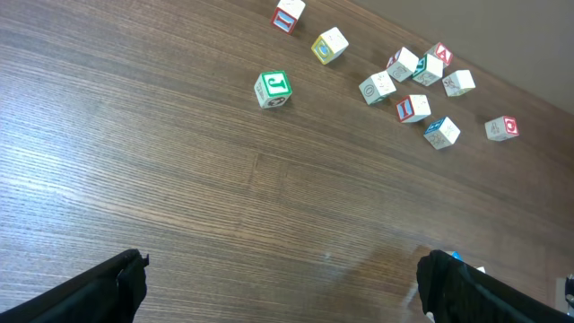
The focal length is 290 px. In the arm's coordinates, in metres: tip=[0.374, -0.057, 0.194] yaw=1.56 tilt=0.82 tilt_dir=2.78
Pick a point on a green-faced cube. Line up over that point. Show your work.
Green-faced cube: at (273, 92)
Going straight down, the gripper lands at: (212, 255)
Error right in the picture ≈ 0.047 m
Error up in the picture ≈ 0.169 m
Picture right, in the arm's axes = (cos(yaw), sin(yaw)) = (cos(1.56), sin(1.56)) = (0.011, 1.000)
Picture up, in the arm's axes = (-sin(yaw), cos(yaw)) = (-1.000, 0.011)
Move = error right · picture right + error up · picture up = 0.047 · (0.011, 1.000) + 0.169 · (-1.000, 0.011) = (-0.168, 0.049) m
Target = tip + move = (0.374, -0.057) + (-0.168, 0.049) = (0.206, -0.008) m
Length of the move = √((-0.168)² + 0.049²) = 0.175 m
Lined up before the move (within 0.02 m)? 0.175 ≥ 0.02, so no
